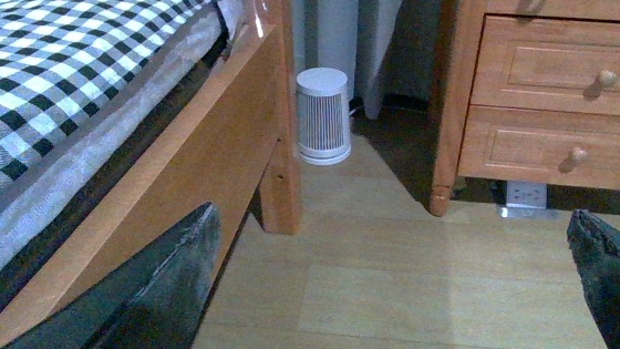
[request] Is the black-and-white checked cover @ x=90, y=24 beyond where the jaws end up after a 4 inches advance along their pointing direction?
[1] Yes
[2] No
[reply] 1
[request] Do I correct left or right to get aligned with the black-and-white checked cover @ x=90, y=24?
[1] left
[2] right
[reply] 1
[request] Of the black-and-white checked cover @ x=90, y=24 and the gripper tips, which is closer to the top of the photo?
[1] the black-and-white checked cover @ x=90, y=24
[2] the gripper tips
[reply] 1
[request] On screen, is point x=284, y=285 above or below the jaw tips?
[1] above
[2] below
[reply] 2
